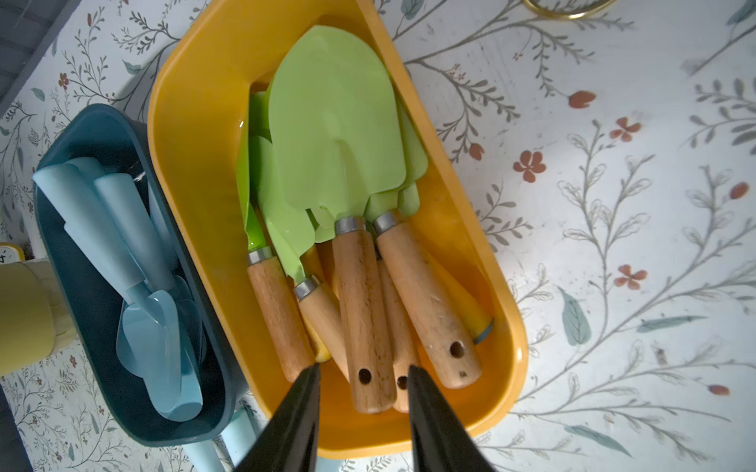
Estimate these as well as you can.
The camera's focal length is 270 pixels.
Suppose two copies of the orange box near (229, 53) slid sideways at the same speed in opposite directions. Which way, left or right, is the one that exits the photo last going? right
Assuming grippers parked at each side edge of the image and the closer one picks things up, will the right gripper pick up the orange box near (229, 53)? no
